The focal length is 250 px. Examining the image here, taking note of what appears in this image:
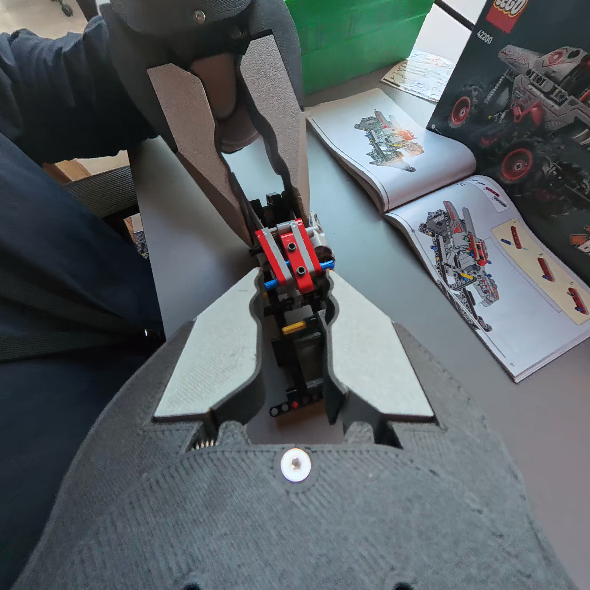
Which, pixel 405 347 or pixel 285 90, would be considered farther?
pixel 285 90

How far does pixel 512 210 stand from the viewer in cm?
26.1

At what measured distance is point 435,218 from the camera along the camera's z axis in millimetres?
252

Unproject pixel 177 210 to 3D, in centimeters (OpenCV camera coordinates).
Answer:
(-13.0, -9.4, 27.4)

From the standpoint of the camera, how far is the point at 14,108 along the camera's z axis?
23.6cm

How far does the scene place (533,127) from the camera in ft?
0.727

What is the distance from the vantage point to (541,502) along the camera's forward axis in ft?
0.563

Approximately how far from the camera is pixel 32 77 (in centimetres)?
23.2

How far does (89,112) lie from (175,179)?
92 millimetres

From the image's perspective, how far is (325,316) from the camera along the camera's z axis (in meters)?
0.117

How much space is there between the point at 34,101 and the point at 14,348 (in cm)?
25.1

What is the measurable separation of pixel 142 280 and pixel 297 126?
226 millimetres

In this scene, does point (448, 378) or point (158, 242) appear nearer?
point (448, 378)

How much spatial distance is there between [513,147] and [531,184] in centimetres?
4.0

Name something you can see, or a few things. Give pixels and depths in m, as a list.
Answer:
- yellow pin (293, 327): 0.160 m
- green bin (351, 41): 0.317 m

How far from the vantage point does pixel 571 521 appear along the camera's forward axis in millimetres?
168

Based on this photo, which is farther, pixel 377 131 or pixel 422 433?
pixel 377 131

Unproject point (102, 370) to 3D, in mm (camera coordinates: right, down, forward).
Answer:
(-149, 58, 192)
